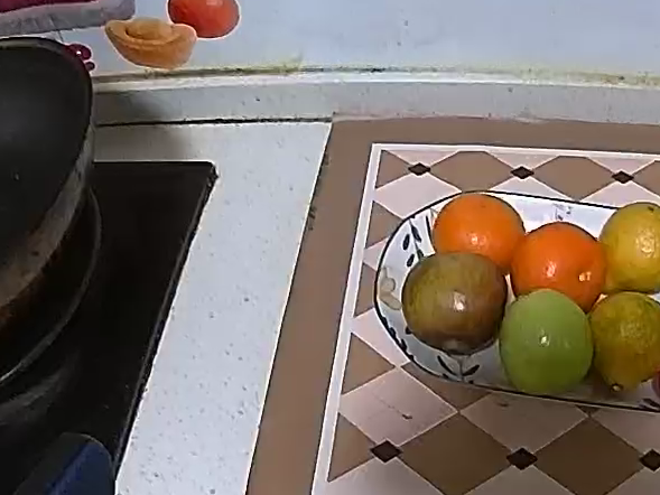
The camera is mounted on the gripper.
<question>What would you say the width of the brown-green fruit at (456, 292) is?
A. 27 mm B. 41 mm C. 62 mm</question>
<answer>C.</answer>
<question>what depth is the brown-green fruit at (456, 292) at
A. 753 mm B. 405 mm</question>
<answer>B.</answer>
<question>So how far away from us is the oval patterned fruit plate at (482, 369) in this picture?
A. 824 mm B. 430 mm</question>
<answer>B.</answer>
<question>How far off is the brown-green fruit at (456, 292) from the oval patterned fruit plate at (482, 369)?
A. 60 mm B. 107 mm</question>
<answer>A.</answer>
